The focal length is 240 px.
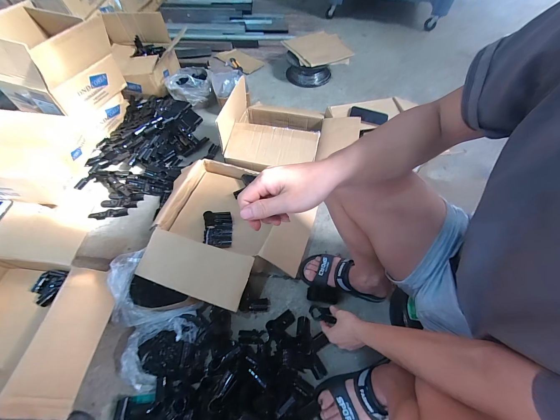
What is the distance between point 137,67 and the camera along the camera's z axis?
3.671 ft

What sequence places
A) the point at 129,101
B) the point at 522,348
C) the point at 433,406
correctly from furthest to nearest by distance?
the point at 129,101
the point at 433,406
the point at 522,348

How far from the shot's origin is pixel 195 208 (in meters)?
0.76

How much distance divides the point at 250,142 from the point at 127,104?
724 mm

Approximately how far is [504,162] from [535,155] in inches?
1.31

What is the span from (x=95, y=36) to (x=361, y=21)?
5.050 ft

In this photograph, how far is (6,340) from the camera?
619mm

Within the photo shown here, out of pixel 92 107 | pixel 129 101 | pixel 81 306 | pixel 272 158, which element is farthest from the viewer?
pixel 129 101

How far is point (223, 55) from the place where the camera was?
4.677 ft

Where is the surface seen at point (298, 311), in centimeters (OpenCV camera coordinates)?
(5.5, 29.3, 69.7)

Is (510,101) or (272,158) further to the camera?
(272,158)

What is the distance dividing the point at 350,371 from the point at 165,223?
64.6cm

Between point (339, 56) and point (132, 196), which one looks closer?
point (132, 196)

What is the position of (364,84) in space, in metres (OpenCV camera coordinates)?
(0.467, -0.690, 1.330)

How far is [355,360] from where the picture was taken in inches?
24.48

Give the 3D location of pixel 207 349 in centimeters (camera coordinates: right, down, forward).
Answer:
(-19.4, 37.2, 64.4)

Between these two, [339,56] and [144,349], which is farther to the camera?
[339,56]

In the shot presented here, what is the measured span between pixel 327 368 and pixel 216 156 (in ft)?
2.77

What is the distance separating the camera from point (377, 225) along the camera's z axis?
1.434 ft

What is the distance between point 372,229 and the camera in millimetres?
441

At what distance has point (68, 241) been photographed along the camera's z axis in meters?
0.65

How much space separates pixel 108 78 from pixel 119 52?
11.90 inches

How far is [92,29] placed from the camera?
2.870 ft
